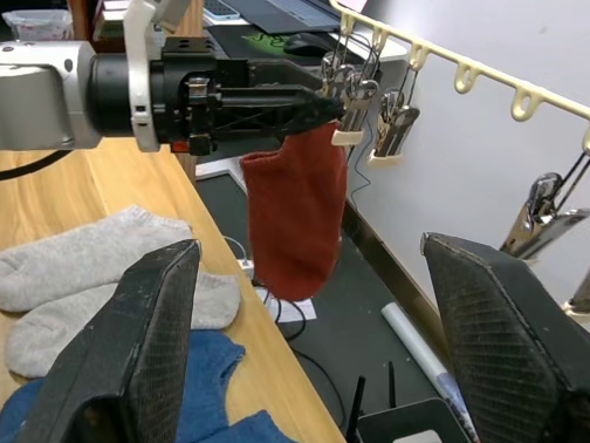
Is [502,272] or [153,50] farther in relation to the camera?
[153,50]

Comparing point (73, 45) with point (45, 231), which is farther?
point (45, 231)

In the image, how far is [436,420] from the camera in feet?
3.31

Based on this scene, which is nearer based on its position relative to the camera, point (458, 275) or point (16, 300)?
point (458, 275)

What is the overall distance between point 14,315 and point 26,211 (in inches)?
5.01

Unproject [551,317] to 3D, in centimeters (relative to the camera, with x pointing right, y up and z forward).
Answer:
(3.8, -1.4, 6.9)

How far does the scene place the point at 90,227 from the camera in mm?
437

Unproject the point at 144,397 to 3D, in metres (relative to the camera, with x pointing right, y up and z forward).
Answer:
(-0.021, -0.024, 0.063)

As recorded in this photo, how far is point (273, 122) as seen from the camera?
10.52 inches

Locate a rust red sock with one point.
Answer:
[297,216]

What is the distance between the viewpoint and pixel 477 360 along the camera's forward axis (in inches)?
3.16

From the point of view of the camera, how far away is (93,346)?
6.4 cm

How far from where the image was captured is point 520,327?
6.8 centimetres

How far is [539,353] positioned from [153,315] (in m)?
0.06

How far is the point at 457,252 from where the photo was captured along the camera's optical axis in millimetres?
91

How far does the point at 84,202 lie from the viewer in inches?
18.45
